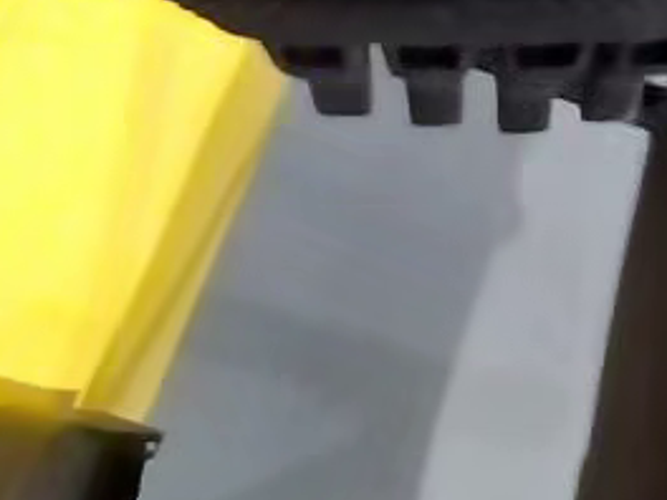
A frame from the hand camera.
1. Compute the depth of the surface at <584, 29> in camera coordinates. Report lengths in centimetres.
6.1 cm
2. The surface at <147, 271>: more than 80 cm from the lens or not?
No
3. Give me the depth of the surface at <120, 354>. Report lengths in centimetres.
50.6 cm
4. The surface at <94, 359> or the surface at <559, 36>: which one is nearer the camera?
The surface at <559, 36>
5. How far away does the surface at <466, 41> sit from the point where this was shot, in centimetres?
7.4 cm
